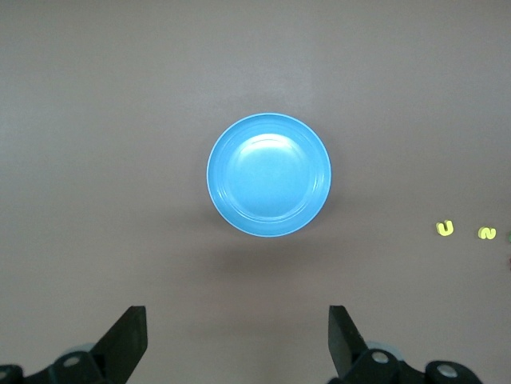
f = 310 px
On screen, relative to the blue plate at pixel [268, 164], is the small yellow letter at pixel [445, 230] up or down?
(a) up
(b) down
(b)
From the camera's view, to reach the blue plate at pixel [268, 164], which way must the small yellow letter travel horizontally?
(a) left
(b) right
(a)
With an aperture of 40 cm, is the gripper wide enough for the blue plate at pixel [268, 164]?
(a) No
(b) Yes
(b)
